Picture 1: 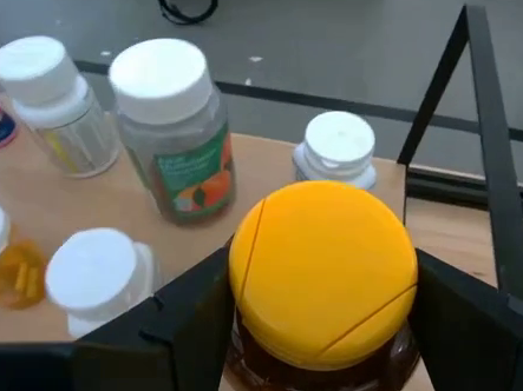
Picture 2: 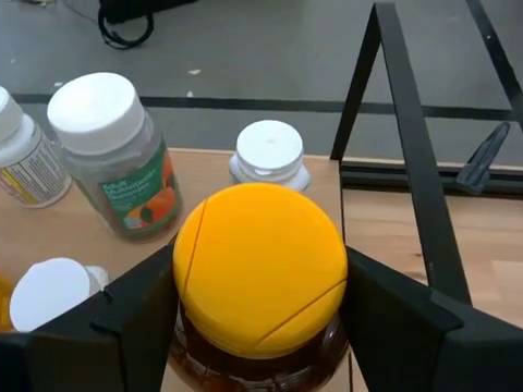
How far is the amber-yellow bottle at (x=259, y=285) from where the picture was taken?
Approximately 0.087 m.
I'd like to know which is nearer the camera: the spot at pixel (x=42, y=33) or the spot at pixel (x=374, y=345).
The spot at pixel (x=374, y=345).
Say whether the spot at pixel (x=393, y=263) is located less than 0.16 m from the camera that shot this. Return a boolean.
False
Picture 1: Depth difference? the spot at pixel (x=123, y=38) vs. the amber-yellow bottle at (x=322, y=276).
Approximately 1.865 m.
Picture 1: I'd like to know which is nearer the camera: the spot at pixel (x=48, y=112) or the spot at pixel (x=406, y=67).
The spot at pixel (x=48, y=112).
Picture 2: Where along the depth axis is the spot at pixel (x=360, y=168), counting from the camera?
Approximately 0.344 m.
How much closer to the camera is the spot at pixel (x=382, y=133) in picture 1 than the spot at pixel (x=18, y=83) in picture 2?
0.276 m.
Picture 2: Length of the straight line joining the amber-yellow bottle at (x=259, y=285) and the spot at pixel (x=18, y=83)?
Approximately 2.242 m.
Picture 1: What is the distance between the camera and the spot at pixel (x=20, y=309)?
Approximately 0.252 m.
